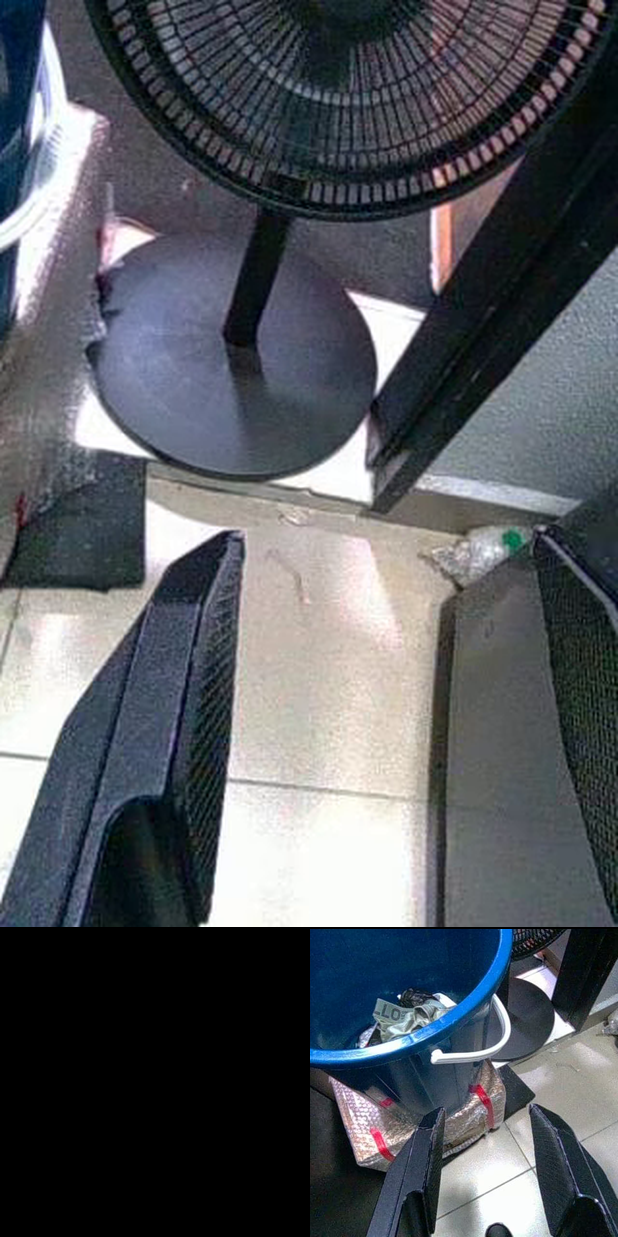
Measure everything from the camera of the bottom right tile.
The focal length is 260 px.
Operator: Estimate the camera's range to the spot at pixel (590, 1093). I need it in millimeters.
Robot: In this image, the depth of the spot at pixel (590, 1093) is roughly 783 mm.
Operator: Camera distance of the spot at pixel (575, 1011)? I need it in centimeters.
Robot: Seen from the camera, the spot at pixel (575, 1011) lies at a depth of 81.1 cm.
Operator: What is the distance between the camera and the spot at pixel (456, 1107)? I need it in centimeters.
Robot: Seen from the camera, the spot at pixel (456, 1107) lies at a depth of 47.0 cm.
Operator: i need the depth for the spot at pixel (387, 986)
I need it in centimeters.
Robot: The spot at pixel (387, 986) is at a depth of 49.6 cm.
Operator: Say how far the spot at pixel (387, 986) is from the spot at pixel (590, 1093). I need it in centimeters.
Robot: As the crow flies, the spot at pixel (387, 986) to the spot at pixel (590, 1093) is 63.1 cm.
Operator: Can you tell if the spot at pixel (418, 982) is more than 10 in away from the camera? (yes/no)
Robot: yes
